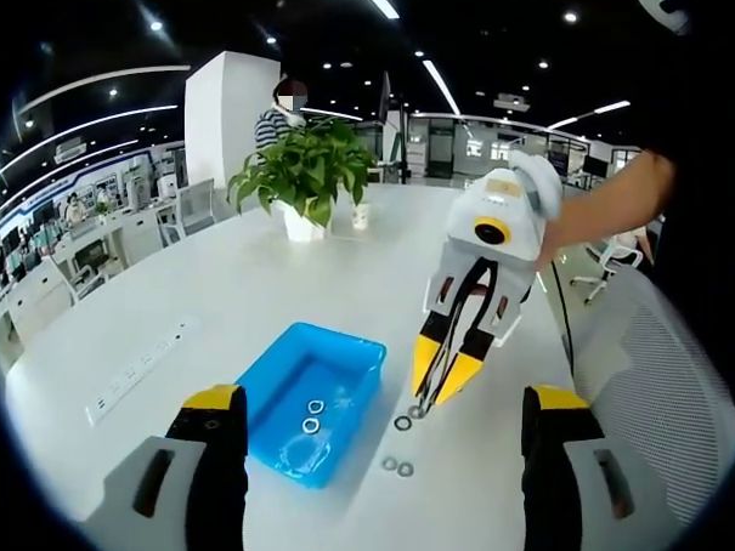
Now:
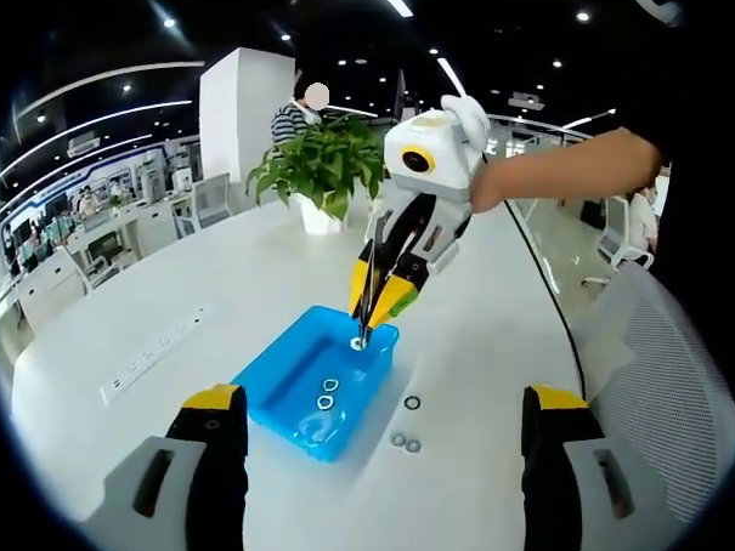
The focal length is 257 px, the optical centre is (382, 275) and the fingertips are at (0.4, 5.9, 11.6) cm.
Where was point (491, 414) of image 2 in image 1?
[486, 431]
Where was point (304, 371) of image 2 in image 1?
[287, 393]
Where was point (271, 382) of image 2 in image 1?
[253, 405]
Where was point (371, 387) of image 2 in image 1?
[359, 408]
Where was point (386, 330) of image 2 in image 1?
[373, 347]
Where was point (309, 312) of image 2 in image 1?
[291, 329]
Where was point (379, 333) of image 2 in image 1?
[366, 350]
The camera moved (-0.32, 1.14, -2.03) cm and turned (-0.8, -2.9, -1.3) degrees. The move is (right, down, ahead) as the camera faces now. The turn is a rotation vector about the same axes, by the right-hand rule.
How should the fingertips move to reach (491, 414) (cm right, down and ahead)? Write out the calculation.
Match in image 1: (486, 431)
Lens distortion: too large to triangulate
Depth by eye ≈ 23.1 cm
Right of the camera ≈ 11.8 cm
Down from the camera ≈ 15.1 cm
Offset = (right, down, depth) − fingertips = (11.8, 15.1, 23.1) − (0.4, 5.9, 11.6) = (11.4, 9.2, 11.5) cm
Between the fingers? no
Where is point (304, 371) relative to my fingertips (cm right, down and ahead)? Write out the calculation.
Match in image 1: (287, 393)
Lens distortion: too large to triangulate
Depth by eye ≈ 28.8 cm
Right of the camera ≈ -9.5 cm
Down from the camera ≈ 11.8 cm
Offset = (right, down, depth) − fingertips = (-9.5, 11.8, 28.8) − (0.4, 5.9, 11.6) = (-9.9, 5.9, 17.2) cm
Between the fingers? no
